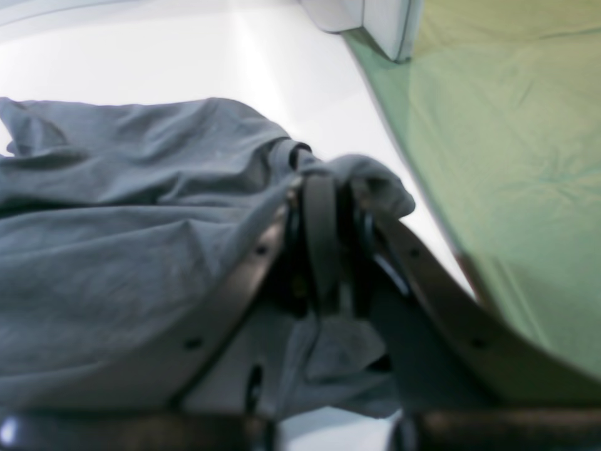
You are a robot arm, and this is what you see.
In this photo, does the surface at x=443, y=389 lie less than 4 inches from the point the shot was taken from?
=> Yes.
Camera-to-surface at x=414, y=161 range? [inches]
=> 14.0 inches.
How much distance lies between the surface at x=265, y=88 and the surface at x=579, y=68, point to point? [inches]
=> 17.2 inches.
